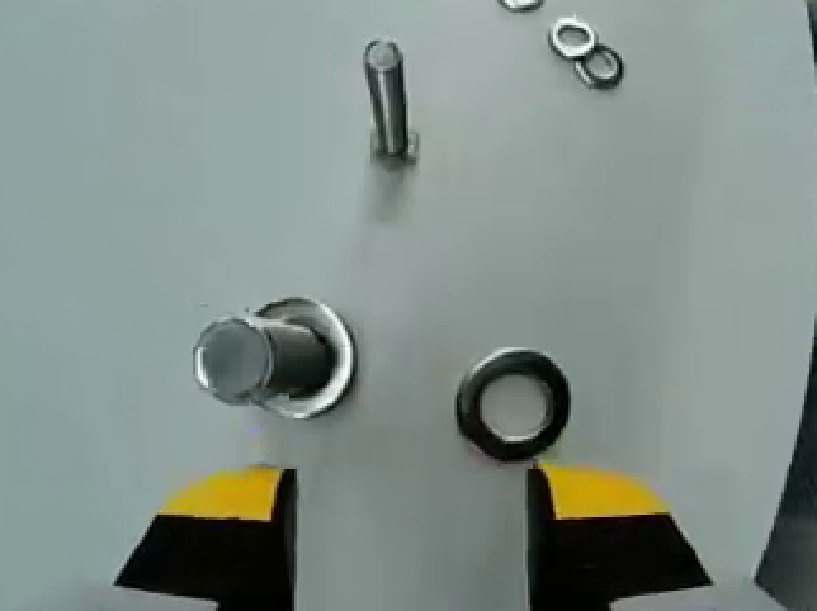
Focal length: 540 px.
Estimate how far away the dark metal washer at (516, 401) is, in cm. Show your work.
Actual size ≈ 3.5 cm
Edge pixels: (475, 443), (554, 364)
Apparent size = √((554 − 475)² + (443 − 364)²) = 112 px
Distance from the camera = focal length × actual size ÷ apparent size = 540 × 3.5 ÷ 112 = 16.9 cm
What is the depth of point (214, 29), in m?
0.20
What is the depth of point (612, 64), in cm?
18.7
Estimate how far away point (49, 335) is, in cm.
17.5
